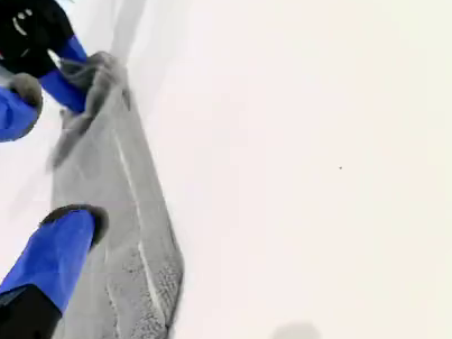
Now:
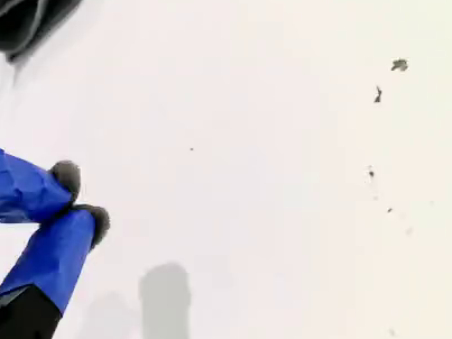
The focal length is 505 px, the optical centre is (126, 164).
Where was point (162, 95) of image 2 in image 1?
[298, 120]
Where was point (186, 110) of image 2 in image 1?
[328, 131]
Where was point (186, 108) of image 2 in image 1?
[328, 129]
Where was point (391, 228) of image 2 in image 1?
out of view
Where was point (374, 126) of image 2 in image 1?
out of view
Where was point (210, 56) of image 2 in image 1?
[347, 78]
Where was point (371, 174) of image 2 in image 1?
out of view
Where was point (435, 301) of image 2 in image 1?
out of view
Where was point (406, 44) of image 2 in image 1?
out of view
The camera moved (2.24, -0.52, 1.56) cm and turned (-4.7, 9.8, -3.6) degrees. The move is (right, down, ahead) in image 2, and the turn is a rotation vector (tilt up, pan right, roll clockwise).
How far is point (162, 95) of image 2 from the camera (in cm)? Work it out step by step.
In image 1: (298, 120)
Lens distortion: small
With the camera's turn undone = (298, 120) rotated by (4.7, -9.8, 3.6) degrees = (211, 88)
Parallax in x = 211 - 162 = 49 px
Pixels from centre = 211 - 126 = 85 px
Depth = (focal length * move right - pixels from centre * move ahead) / parallax = (505 * 2.24 - 85 * 1.56) / 49 = (1131.2 - 132.6) / 49 = 998.6 / 49 = 20.4 cm
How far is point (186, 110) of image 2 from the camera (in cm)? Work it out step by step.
In image 1: (328, 131)
Lens distortion: small
With the camera's turn undone = (328, 131) rotated by (4.7, -9.8, 3.6) degrees = (237, 101)
Parallax in x = 237 - 186 = 51 px
Pixels from centre = 237 - 126 = 111 px
Depth = (focal length * move right - pixels from centre * move ahead) / parallax = (505 * 2.24 - 111 * 1.56) / 51 = (1131.2 - 173.16) / 51 = 958.04 / 51 = 18.8 cm
